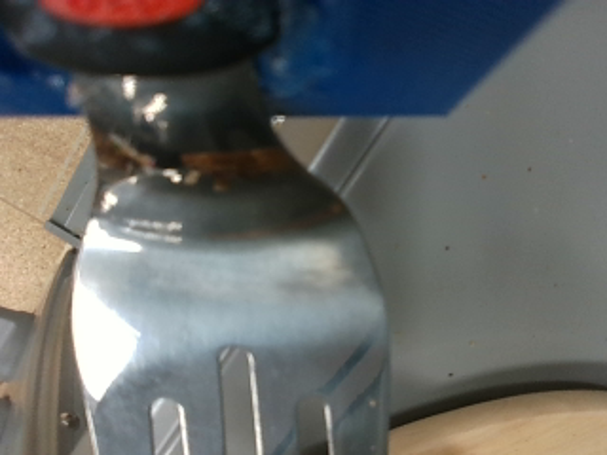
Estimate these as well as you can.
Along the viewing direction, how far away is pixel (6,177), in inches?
14.4 in.
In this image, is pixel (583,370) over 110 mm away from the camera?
Yes.
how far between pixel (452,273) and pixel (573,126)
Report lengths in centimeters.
4.4 cm.
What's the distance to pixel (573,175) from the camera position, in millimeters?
138 mm.
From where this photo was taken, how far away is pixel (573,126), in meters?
0.133 m.
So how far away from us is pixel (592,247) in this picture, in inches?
5.8 in.
